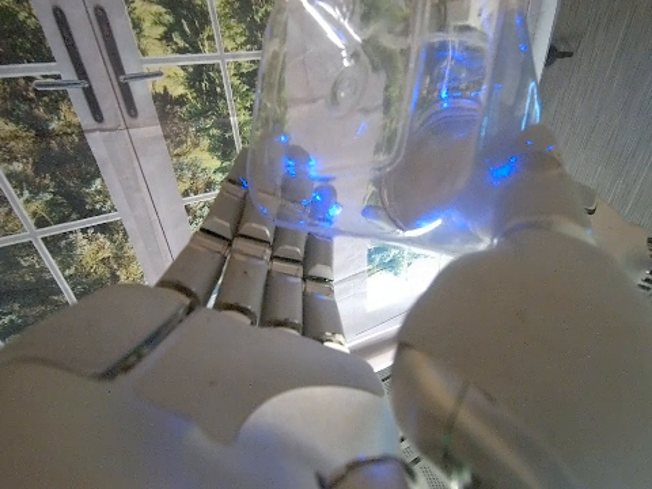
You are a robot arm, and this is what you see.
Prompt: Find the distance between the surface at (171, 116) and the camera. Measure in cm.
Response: 48.4 centimetres

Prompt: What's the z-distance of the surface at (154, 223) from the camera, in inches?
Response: 20.9 inches

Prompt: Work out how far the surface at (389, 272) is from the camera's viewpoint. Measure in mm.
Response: 847 millimetres

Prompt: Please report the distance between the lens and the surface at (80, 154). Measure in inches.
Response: 17.6 inches

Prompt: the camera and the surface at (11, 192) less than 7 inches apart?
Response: no

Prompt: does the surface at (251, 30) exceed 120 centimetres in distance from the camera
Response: no

